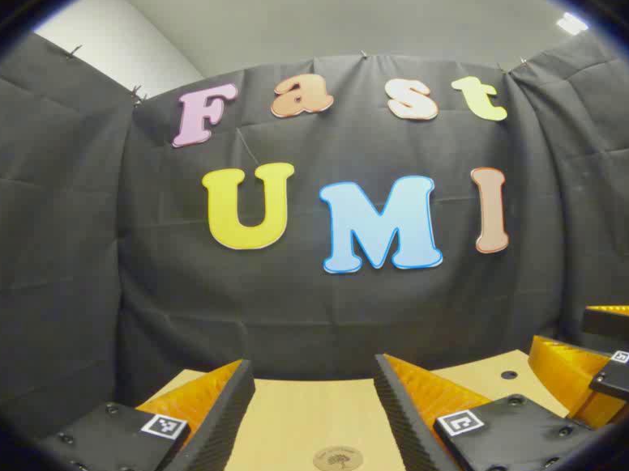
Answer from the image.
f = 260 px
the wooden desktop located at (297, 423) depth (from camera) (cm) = 49.0
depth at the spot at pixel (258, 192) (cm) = 98.0
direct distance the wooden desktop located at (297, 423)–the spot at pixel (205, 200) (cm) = 95.1
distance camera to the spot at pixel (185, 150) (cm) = 101.3
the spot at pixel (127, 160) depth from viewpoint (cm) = 101.4
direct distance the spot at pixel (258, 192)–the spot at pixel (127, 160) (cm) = 76.5
